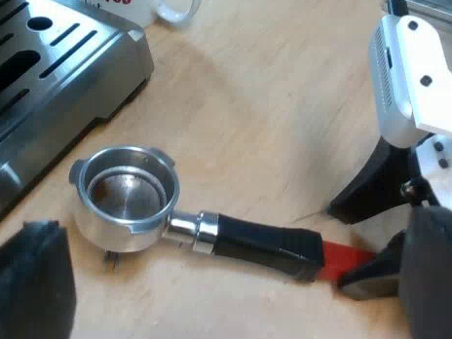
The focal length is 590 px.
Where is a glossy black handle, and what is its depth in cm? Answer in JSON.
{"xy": [291, 250], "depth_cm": 36.8}
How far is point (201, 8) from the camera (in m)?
0.590
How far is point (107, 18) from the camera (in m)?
0.468
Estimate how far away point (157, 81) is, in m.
0.505
